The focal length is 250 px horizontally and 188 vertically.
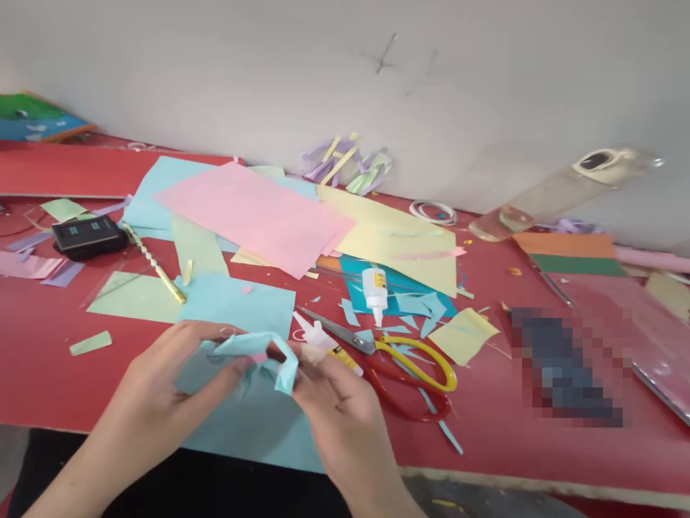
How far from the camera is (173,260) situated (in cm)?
27.3

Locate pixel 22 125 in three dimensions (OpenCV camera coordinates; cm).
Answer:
(-51.4, -29.7, 26.0)

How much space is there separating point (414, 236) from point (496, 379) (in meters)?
0.289

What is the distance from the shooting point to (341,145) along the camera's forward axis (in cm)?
47.5

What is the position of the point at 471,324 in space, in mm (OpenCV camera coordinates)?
(163, 120, 432)

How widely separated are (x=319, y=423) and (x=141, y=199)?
40.0 centimetres

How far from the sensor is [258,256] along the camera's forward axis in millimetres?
335

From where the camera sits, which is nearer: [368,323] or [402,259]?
[368,323]

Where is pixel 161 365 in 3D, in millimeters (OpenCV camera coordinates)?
(-112, 91, 133)

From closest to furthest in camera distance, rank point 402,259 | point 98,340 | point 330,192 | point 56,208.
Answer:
point 98,340 < point 56,208 < point 402,259 < point 330,192

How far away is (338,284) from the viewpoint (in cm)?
37.3

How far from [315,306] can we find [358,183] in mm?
355

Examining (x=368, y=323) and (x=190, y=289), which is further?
(x=368, y=323)

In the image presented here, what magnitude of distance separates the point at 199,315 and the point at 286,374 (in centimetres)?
13.9

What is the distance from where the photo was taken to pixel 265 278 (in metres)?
0.320

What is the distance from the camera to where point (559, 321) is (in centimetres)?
49.2

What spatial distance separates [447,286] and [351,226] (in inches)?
7.61

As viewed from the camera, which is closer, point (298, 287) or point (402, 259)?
point (298, 287)

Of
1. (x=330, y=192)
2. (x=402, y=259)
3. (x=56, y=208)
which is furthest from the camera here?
(x=330, y=192)

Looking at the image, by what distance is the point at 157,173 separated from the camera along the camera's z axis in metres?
0.334

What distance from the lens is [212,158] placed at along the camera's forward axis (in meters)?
0.421

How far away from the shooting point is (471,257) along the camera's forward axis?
1.848 feet

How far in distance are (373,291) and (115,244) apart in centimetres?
34.1
